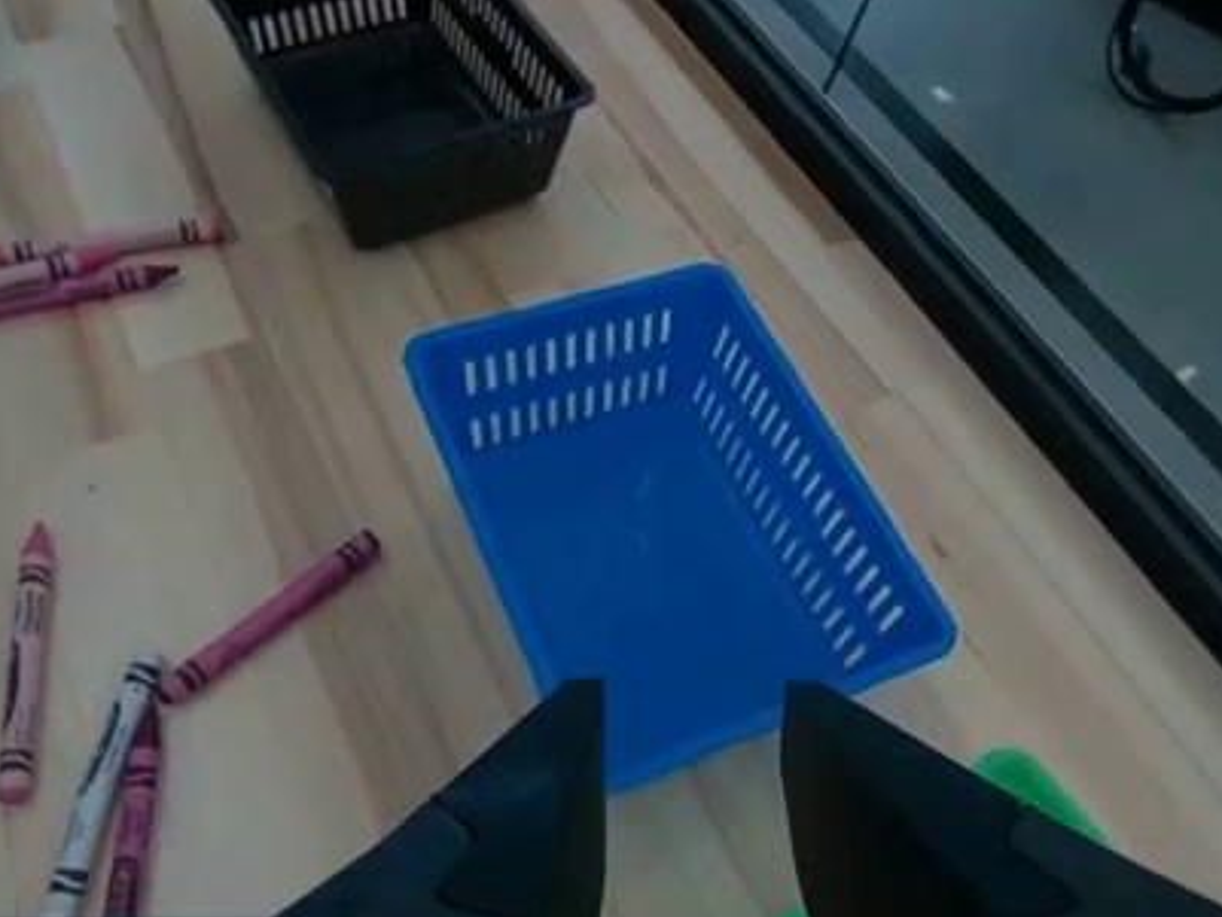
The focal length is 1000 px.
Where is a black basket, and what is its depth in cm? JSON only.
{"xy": [428, 92], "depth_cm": 44.9}
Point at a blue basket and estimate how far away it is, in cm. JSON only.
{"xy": [705, 571], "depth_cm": 33.9}
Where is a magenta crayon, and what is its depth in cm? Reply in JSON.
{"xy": [361, 549], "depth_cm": 32.6}
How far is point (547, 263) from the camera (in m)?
0.405
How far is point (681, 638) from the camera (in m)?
0.326
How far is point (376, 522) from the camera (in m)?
0.338
